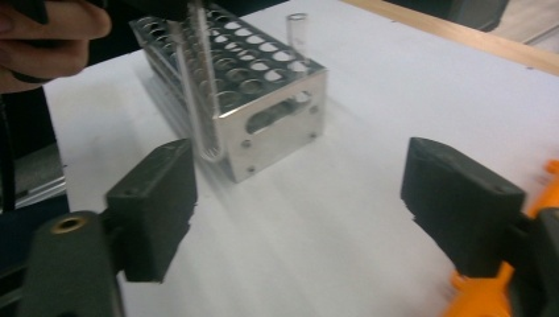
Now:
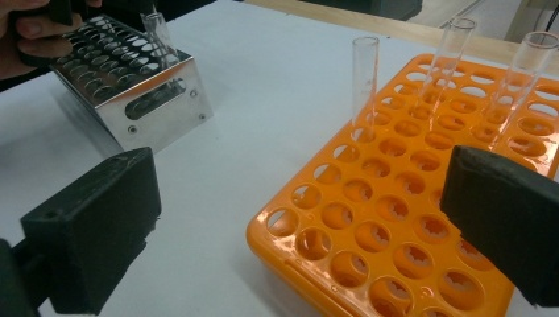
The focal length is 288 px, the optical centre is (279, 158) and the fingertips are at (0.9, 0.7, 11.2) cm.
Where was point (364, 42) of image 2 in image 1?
out of view
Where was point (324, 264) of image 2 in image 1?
out of view
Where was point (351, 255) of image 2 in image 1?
out of view
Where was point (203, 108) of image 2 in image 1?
[317, 127]
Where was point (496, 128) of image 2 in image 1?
out of view
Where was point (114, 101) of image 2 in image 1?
[240, 111]
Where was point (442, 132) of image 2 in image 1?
out of view
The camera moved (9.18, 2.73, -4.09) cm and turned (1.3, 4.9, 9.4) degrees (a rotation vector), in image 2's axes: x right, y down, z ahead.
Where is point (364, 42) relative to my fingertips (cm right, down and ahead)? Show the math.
Match in image 1: out of view, so can't triangulate
Depth ~ 16.5 cm
Right of the camera = (x - centre x) * depth / focal length = (364 - 279) * 16.5 / 288 = 4.9 cm
Down from the camera = (y - centre y) * depth / focal length = (42 - 158) * 16.5 / 288 = -6.6 cm
From the fingertips = (right, down, depth) - fingertips = (4.9, -6.6, 16.5) - (0.9, 0.7, 11.2) = (4.0, -7.3, 5.3) cm
Between the fingers? no
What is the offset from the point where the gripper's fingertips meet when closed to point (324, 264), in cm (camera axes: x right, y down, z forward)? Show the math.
Match in image 1: out of view, so can't triangulate
Depth ~ 14.7 cm
Right of the camera = (x - centre x) * depth / focal length = (324 - 279) * 14.7 / 288 = 2.3 cm
Down from the camera = (y - centre y) * depth / focal length = (264 - 158) * 14.7 / 288 = 5.4 cm
From the fingertips = (right, down, depth) - fingertips = (2.3, 5.4, 14.7) - (0.9, 0.7, 11.2) = (1.4, 4.7, 3.5) cm
Between the fingers? no
